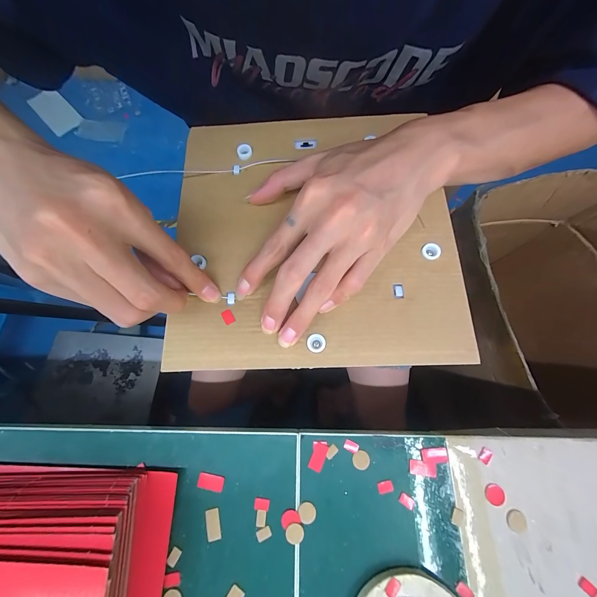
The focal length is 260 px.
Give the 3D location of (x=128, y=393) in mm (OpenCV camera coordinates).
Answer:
(-542, 304, 817)

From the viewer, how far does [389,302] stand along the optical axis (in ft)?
0.60

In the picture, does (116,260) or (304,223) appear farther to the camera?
(304,223)

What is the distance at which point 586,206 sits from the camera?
60.1 centimetres

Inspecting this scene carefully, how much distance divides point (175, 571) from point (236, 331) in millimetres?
181

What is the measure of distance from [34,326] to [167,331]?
130.2cm

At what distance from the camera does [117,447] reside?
0.696ft

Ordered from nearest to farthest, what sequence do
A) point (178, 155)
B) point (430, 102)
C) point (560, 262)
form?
point (430, 102), point (560, 262), point (178, 155)

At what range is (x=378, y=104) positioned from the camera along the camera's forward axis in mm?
269

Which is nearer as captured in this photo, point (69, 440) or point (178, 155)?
point (69, 440)

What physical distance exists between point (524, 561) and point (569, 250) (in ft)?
3.00

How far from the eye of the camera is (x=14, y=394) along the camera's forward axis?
0.95 metres

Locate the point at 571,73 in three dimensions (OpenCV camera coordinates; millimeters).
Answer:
(209, -172, 196)

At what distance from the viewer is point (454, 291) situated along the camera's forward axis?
0.18 meters

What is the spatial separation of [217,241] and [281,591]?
0.26 meters

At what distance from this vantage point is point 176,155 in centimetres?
129.0

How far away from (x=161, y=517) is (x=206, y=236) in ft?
0.70

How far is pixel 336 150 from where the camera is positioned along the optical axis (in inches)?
7.09

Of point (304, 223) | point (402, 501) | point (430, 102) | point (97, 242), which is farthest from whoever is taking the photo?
point (430, 102)

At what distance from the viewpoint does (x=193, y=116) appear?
28.5 cm

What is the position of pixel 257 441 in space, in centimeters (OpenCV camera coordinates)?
(-3.4, 11.8, 21.3)

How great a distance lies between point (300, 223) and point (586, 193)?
782 millimetres
